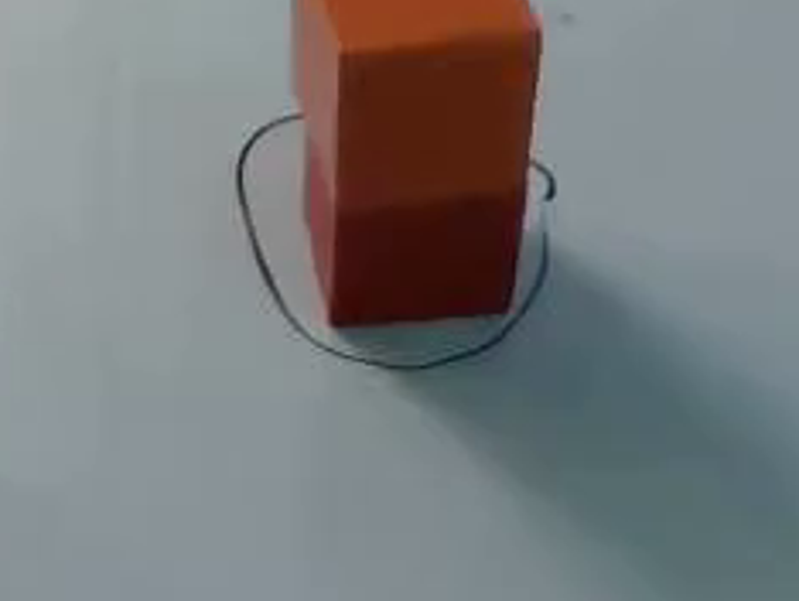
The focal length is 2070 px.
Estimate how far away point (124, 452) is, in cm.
52.5
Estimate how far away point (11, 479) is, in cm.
51.8
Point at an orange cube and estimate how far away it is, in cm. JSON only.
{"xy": [414, 35], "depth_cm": 48.0}
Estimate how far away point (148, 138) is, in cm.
61.1
